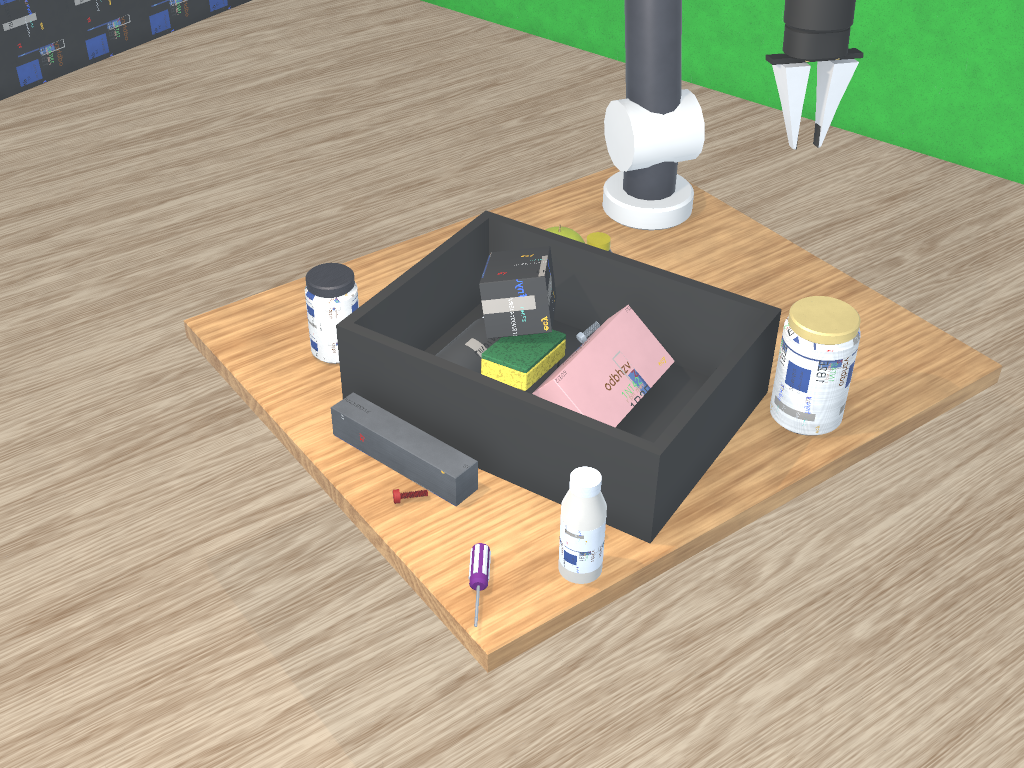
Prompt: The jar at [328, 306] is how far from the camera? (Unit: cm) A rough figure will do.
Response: 147 cm

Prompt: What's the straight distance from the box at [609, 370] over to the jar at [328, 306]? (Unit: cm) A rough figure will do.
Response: 34 cm

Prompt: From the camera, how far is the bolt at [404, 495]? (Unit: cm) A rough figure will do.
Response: 134 cm

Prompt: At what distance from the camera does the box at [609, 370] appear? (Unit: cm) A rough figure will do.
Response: 142 cm

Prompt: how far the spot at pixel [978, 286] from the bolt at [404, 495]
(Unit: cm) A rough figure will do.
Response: 232 cm

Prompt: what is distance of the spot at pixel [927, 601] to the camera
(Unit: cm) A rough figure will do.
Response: 237 cm

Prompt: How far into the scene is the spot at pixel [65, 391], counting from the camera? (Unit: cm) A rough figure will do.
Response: 284 cm

